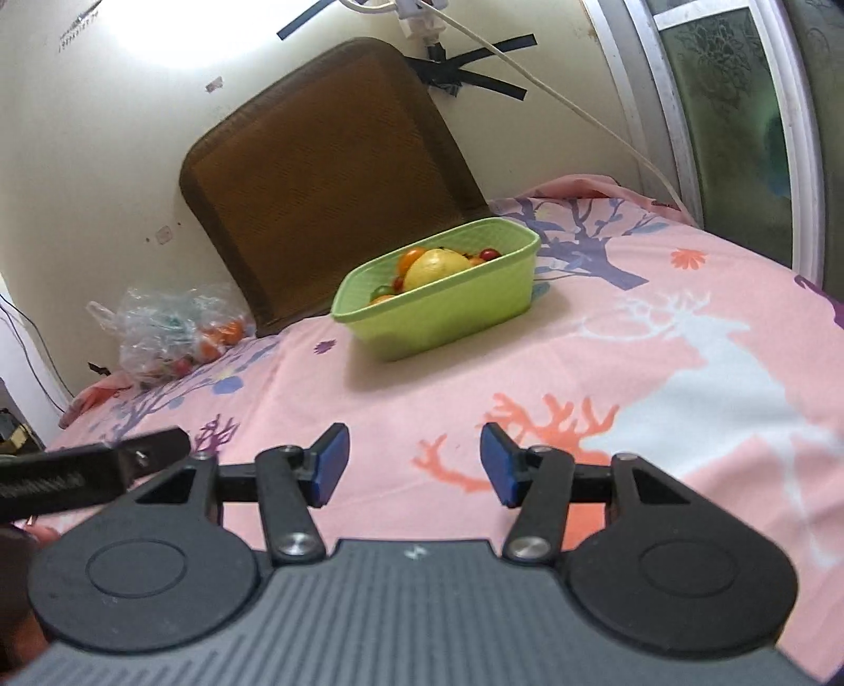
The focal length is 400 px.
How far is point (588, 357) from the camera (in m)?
0.213
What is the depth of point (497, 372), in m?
0.238
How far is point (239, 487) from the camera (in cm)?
8.4
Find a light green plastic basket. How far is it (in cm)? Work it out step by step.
Position in the image: (464, 303)
Endpoints: (346, 325), (537, 252)
Span in the image = √((537 − 346)² + (325 − 252)²) = 204 px
Physical span ≈ 14.5 cm
Depth = focal length × physical span / span in the image = 400 × 14.5 / 204 = 28.4 cm
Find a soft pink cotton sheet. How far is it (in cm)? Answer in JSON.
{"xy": [660, 341], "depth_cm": 19.5}
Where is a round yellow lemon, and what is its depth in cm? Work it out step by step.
Position in the image: (438, 263)
Endpoints: (405, 275), (461, 254)
Span in the image = √((461 − 405)² + (275 − 254)²) = 60 px
Physical span ≈ 4.6 cm
Depth = focal length × physical span / span in the image = 400 × 4.6 / 60 = 30.7 cm
